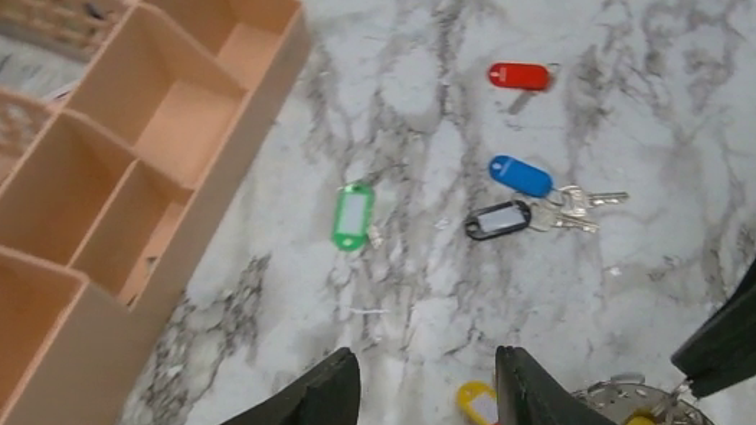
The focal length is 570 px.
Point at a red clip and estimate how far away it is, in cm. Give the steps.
Location: (509, 74)
Opposite edges: (488, 73), (550, 78)
Size in pixels = sqrt((550 - 488)**2 + (78 - 73)**2) = 62 px
Physical size ~ 4.8 cm
Distance = focal length * physical size / size in pixels = 570 * 4.8 / 62 = 44.1 cm
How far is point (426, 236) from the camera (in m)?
0.38
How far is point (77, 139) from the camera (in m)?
0.31
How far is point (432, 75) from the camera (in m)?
0.43
